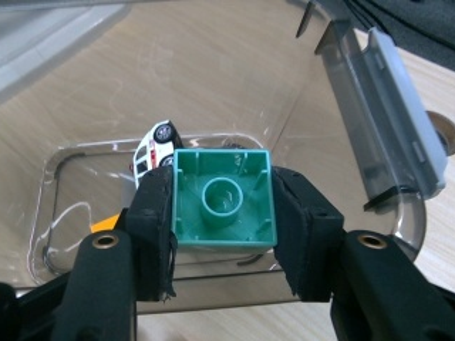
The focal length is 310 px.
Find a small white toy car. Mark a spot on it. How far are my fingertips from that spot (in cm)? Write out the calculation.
Where the fingertips would meet: pixel (218, 188), depth ≈ 11.2 cm
Small white toy car: pixel (154, 154), depth ≈ 22.2 cm
Ahead = object depth − fingertip depth = 22.2 − 11.2 = 11.0 cm
Right of the fingertips ≈ -3.8 cm
Down from the fingertips ≈ -1.8 cm
Distance = √(ahead² + right² + down²) = √(11.0² + (-3.8)² + (-1.8)²) = 11.8 cm
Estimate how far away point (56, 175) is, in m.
0.267
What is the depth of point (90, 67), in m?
0.248
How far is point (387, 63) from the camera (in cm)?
14.9
